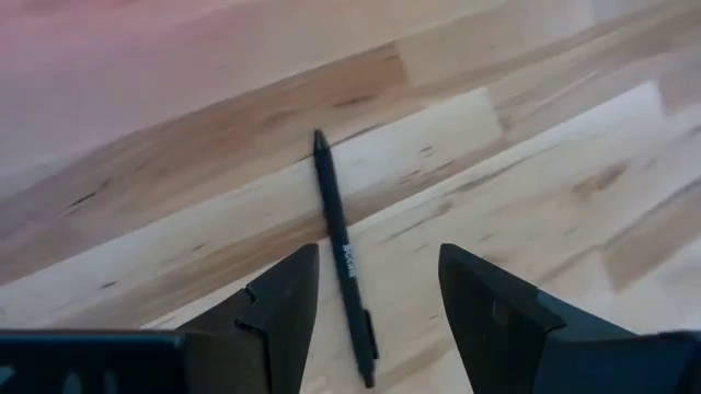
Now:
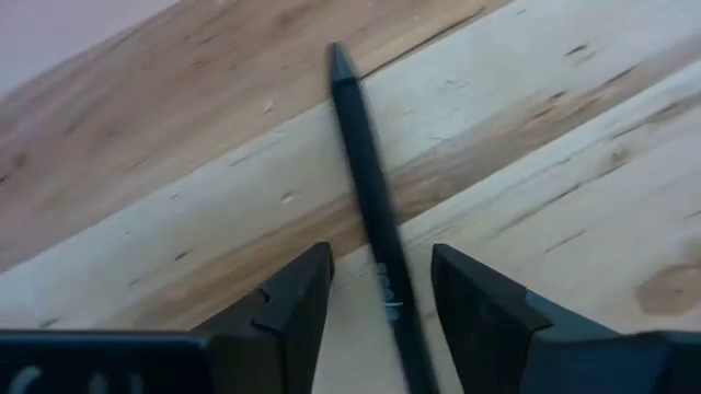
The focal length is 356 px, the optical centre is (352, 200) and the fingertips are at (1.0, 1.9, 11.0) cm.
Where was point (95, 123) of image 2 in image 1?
[155, 166]
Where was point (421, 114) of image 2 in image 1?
[344, 176]
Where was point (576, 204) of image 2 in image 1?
[422, 230]
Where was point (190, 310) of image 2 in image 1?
[198, 280]
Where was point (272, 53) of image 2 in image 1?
[264, 136]
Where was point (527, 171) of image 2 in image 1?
[397, 211]
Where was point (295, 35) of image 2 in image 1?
[278, 128]
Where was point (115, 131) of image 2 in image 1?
[166, 172]
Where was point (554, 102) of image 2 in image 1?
[413, 175]
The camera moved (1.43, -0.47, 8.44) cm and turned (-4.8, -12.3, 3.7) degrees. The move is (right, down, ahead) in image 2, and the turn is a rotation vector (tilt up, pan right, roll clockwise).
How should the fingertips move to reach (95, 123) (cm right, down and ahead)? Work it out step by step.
In image 1: (155, 166)
Lens distortion: small
With the camera's turn undone = (155, 166) rotated by (4.8, 12.3, -3.7) degrees = (242, 149)
Disparity in x = 242 - 95 = 147 px
Pixels from centre = 242 - 352 = -110 px
Depth = (focal length * move right - pixels from centre * move ahead) / disparity = (356 * 1.43 - (-110) * 8.44) / 147 = (509.08 - (-928.4)) / 147 = 1437.48 / 147 = 9.8 cm
Right of the camera = (x - centre x) * depth / focal length = (95 - 352) * 9.8 / 356 = -7.1 cm
Down from the camera = (y - centre y) * depth / focal length = (123 - 200) * 9.8 / 356 = -2.1 cm
Offset = (right, down, depth) - fingertips = (-7.1, -2.1, 9.8) - (1.0, 1.9, 11.0) = (-8.1, -4.0, -1.2) cm
Between the fingers? no
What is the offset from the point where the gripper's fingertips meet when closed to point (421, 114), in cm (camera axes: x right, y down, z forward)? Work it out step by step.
In image 1: (344, 176)
Lens distortion: small
With the camera's turn undone = (344, 176) rotated by (4.8, 12.3, -3.7) degrees = (419, 143)
Disparity in y = 143 - 114 = 29 px
Pixels from centre = 143 - 200 = -57 px
Depth = (focal length * move down - pixels from centre * move ahead) / disparity = (356 * (-0.47) - (-57) * 8.44) / 29 = (-167.32 - (-481.08)) / 29 = 313.76 / 29 = 10.8 cm
Right of the camera = (x - centre x) * depth / focal length = (421 - 352) * 10.8 / 356 = 2.1 cm
Down from the camera = (y - centre y) * depth / focal length = (114 - 200) * 10.8 / 356 = -2.6 cm
Offset = (right, down, depth) - fingertips = (2.1, -2.6, 10.8) - (1.0, 1.9, 11.0) = (1.1, -4.5, -0.2) cm
Between the fingers? no
